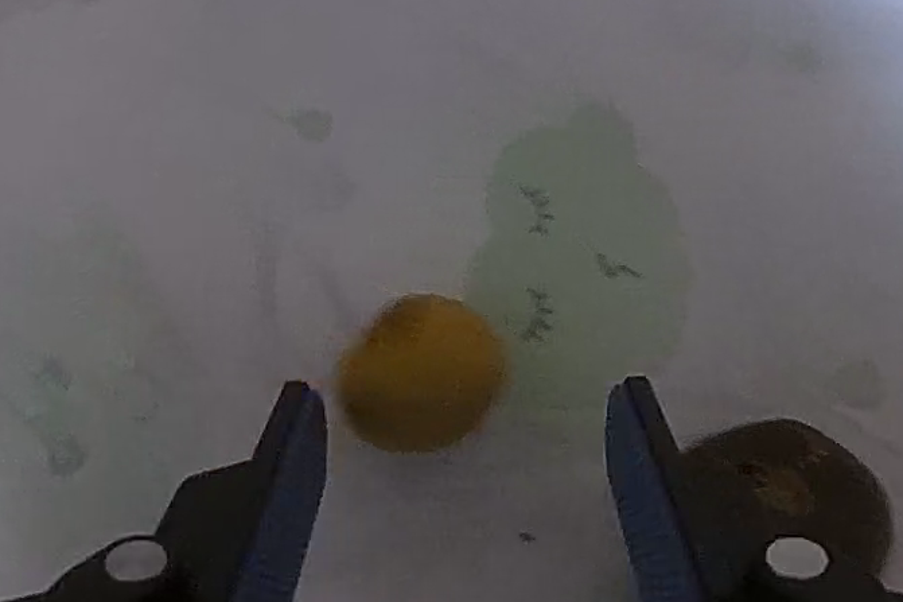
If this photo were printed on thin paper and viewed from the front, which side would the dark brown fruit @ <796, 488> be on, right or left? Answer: right
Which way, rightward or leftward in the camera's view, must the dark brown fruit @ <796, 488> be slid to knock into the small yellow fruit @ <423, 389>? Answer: leftward
